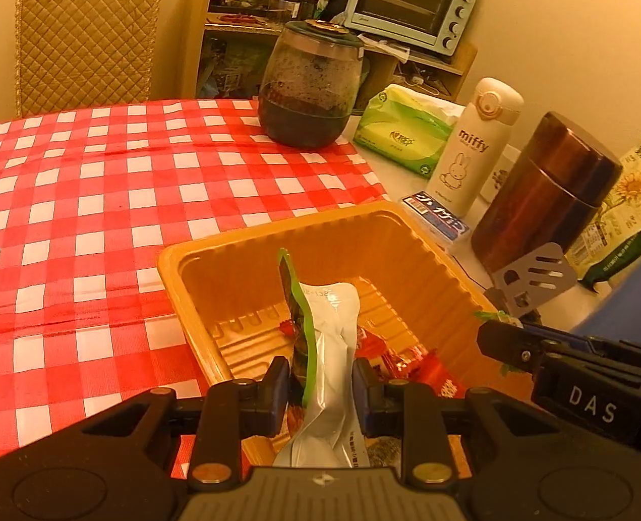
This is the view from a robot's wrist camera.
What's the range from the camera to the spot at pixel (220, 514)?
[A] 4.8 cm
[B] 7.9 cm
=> A
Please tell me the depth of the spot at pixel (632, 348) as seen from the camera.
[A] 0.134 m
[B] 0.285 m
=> A
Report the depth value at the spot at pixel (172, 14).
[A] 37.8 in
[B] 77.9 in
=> A
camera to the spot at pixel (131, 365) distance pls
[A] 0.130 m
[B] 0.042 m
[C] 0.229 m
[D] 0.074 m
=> C
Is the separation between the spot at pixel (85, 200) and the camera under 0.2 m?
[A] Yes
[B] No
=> B
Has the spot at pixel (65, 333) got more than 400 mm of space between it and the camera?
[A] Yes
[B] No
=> B
